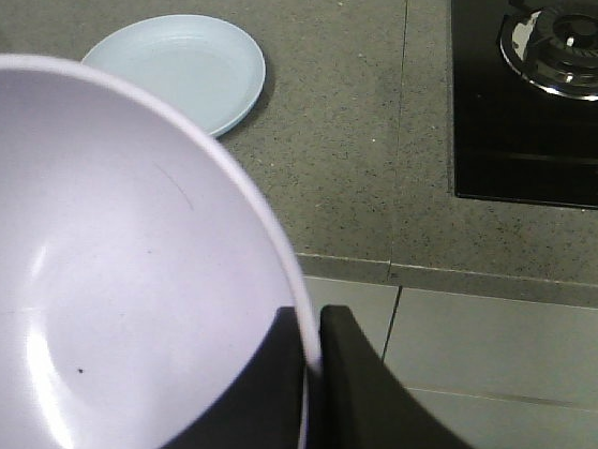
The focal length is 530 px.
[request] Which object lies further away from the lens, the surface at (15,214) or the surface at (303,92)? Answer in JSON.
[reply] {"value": "surface at (303,92)"}
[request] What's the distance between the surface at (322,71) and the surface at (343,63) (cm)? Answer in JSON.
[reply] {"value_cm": 3.0}
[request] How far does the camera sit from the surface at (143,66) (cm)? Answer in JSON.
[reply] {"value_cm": 65.9}
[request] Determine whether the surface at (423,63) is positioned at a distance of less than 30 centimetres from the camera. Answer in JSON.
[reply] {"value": false}
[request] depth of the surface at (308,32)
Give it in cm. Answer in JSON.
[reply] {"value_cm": 69.3}
